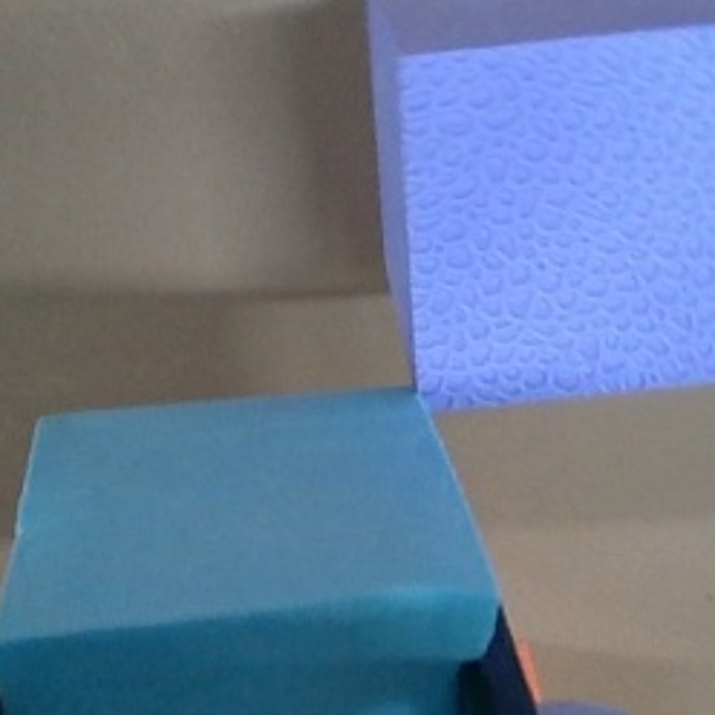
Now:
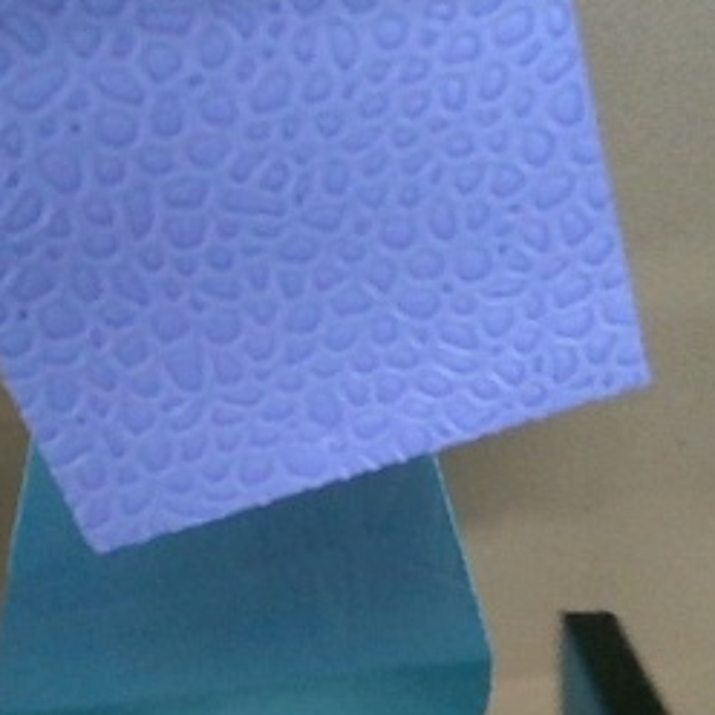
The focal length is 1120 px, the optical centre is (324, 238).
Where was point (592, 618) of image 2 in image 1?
on the gripper
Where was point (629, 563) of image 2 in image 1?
out of view
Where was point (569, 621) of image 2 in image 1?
on the gripper
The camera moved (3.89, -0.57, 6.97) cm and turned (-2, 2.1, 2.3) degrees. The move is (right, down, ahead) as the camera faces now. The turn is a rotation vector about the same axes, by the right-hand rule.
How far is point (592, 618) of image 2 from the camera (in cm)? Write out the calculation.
In image 1: it moves with the camera, so can't triangulate
Depth: about 14.6 cm
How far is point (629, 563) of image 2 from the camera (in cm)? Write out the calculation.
In image 1: out of view, so can't triangulate
Depth: about 20.1 cm
